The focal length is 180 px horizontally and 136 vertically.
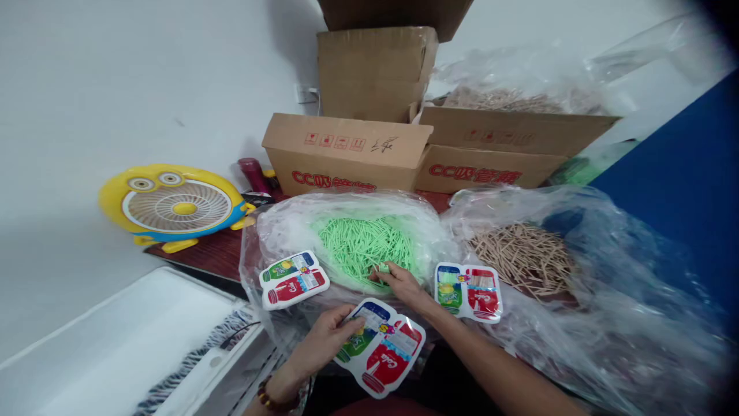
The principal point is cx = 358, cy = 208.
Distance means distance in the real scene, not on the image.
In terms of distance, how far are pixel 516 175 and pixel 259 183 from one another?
0.954 m

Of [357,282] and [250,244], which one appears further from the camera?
[250,244]

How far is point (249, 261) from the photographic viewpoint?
483mm

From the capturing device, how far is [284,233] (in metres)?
0.473

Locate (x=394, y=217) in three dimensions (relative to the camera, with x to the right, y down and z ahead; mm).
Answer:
(104, 33, 524)

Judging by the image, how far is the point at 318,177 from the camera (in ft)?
1.900

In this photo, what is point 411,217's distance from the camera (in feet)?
1.439

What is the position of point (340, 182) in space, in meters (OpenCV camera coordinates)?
(-0.052, -0.109, 0.558)

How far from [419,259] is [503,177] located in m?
0.554

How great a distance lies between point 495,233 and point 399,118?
68.8cm

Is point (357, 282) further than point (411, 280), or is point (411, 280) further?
point (357, 282)

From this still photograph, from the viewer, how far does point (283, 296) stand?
15.15 inches

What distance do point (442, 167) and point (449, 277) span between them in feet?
1.702

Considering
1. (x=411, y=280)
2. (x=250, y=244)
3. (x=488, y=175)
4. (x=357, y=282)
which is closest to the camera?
(x=411, y=280)

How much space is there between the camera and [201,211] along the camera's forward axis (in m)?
0.478

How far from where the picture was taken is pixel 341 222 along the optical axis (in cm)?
52.5

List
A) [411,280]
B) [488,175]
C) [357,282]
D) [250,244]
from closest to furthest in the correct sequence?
1. [411,280]
2. [357,282]
3. [250,244]
4. [488,175]

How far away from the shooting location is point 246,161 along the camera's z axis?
0.630 meters

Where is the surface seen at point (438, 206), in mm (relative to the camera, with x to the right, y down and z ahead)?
(312, -12, 706)

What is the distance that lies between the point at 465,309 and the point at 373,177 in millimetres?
444

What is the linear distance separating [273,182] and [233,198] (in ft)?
0.907

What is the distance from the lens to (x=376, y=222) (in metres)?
0.531
